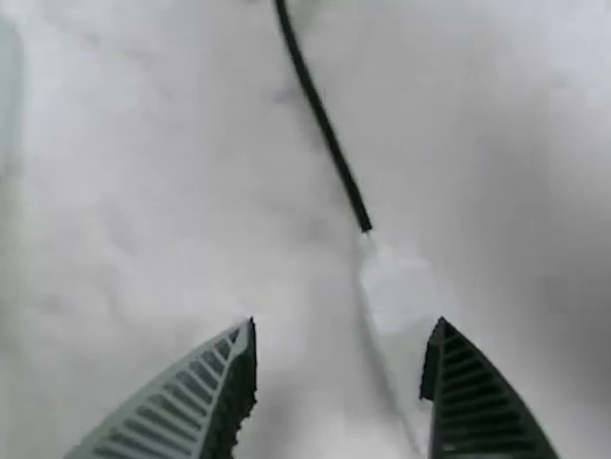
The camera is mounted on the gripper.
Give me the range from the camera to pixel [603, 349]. 14.6 cm
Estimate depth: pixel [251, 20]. 14.4 cm
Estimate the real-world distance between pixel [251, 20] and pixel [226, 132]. 3.0 cm
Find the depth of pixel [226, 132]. 14.8 cm
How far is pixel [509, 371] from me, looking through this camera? 15.0 cm
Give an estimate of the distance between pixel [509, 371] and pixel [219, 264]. 8.7 cm
